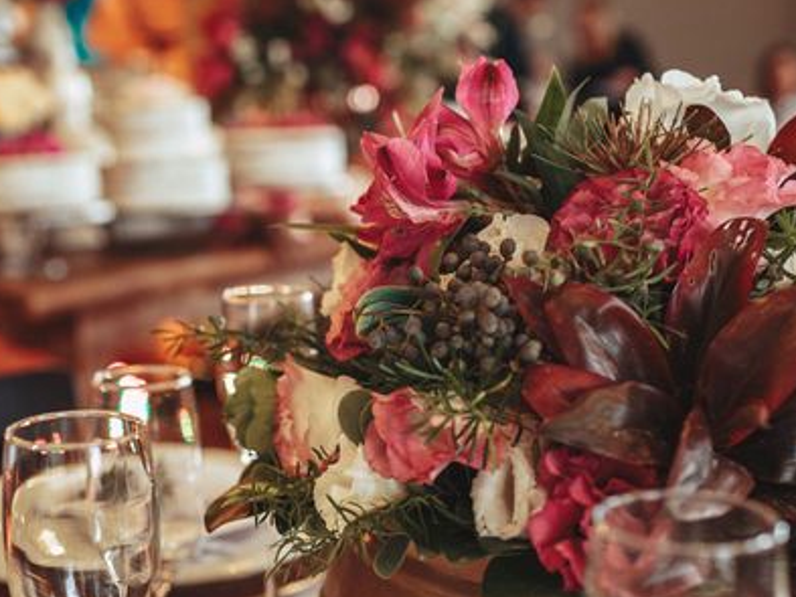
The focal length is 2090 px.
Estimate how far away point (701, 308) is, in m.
1.28
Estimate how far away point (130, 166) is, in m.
2.90
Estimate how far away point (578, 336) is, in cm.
126.1
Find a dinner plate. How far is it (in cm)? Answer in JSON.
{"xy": [195, 589], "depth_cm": 160.9}
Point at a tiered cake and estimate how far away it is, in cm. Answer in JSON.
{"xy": [165, 150], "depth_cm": 290.7}
